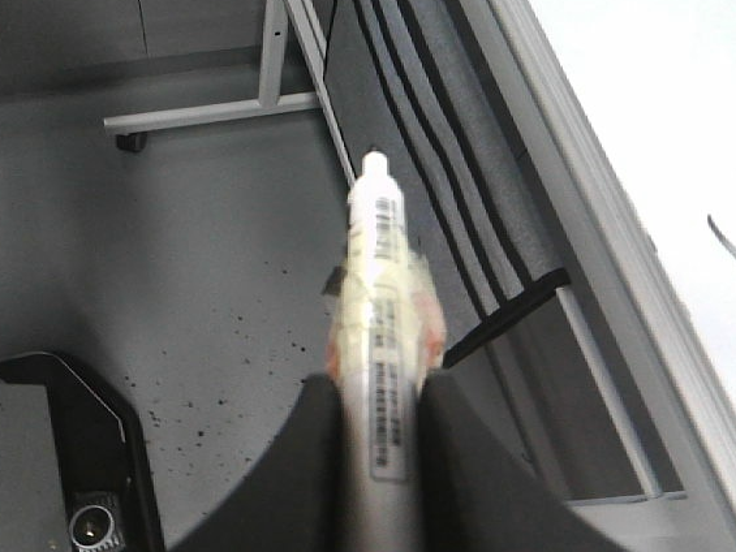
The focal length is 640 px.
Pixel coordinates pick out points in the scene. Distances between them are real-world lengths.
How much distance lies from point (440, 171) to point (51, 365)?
63.2cm

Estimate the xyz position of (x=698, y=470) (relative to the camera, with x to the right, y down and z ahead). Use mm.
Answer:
(151, 89, 294)

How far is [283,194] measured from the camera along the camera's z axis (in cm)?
118.7

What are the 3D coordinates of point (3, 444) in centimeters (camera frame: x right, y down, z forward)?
(-37.0, 17.1, 67.1)

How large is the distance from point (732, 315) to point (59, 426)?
0.818 metres

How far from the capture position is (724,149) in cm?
27.6

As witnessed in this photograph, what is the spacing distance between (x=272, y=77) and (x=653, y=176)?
35.64 inches

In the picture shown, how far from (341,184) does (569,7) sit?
90.7cm

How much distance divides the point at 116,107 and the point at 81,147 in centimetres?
10.2

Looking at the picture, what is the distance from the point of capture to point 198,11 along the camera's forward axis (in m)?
1.029

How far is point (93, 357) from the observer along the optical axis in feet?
3.353

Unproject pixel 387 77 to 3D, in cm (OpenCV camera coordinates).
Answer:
(1.8, -18.1, 57.5)

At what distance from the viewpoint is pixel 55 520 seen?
0.739 m

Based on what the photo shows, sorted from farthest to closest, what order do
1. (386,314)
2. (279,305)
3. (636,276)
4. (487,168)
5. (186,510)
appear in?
(279,305) → (186,510) → (487,168) → (636,276) → (386,314)

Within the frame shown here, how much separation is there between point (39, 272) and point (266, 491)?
3.626 feet

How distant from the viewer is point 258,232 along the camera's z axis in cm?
115.3

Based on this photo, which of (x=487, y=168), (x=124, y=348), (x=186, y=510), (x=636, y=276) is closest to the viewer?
(x=636, y=276)

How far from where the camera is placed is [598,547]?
6.6 centimetres

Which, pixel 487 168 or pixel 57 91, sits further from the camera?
pixel 57 91

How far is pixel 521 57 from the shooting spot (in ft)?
1.116

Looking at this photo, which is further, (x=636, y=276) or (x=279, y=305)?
(x=279, y=305)

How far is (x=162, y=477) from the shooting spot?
3.207ft
